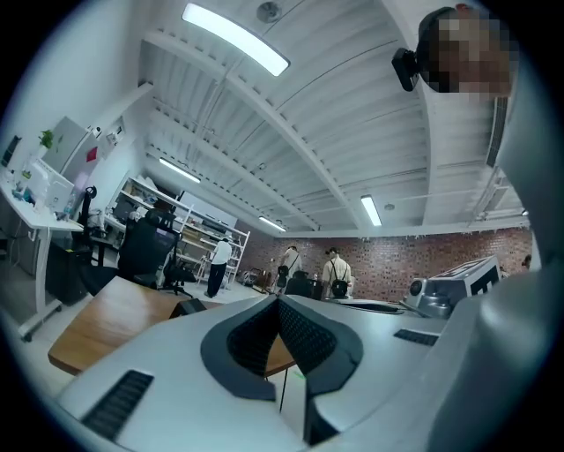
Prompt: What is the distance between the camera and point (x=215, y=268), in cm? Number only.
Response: 267.0

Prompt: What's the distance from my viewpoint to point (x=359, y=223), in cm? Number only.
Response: 340.8

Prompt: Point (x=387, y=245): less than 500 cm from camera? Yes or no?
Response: Yes

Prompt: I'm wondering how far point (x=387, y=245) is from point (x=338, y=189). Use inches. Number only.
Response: 78.3

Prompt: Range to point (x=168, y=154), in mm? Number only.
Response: 2797

